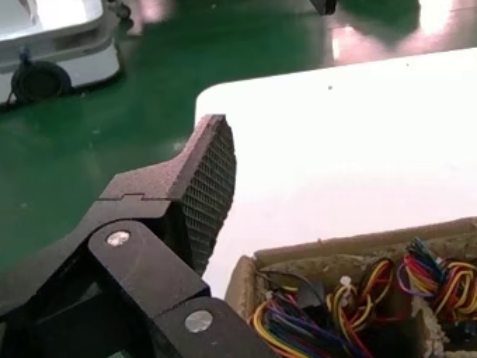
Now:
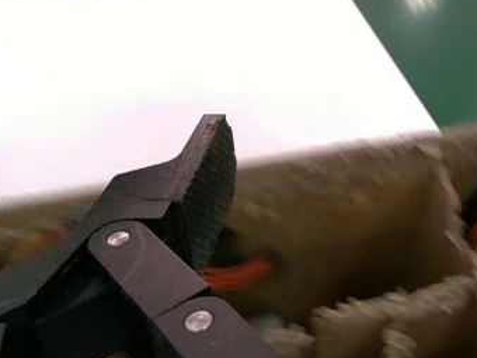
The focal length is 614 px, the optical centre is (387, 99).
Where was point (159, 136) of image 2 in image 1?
[383, 200]
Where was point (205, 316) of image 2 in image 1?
on the gripper
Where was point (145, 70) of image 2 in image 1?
[362, 144]
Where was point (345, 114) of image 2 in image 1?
out of view
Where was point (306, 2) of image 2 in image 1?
out of view
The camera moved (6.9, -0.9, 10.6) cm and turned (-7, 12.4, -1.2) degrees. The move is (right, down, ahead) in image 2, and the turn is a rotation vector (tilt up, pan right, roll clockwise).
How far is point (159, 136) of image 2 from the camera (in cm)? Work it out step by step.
Match in image 1: (383, 200)
Lens distortion: small
Corrected for the turn = (383, 200) rotated by (7, -12.4, 1.2) degrees = (247, 124)
Parallax in x = 247 - 159 = 88 px
Pixels from centre = 247 - 387 = -140 px
Depth = (focal length × move right - pixels from centre × move ahead) / parallax = (614 × 6.9 - (-140) × 10.6) / 88 = (4236.6 - (-1484)) / 88 = 5720.6 / 88 = 65.0 cm
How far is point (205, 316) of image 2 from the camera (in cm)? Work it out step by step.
Match in image 1: it moves with the camera, so can't triangulate
Depth by eye ≈ 8.2 cm
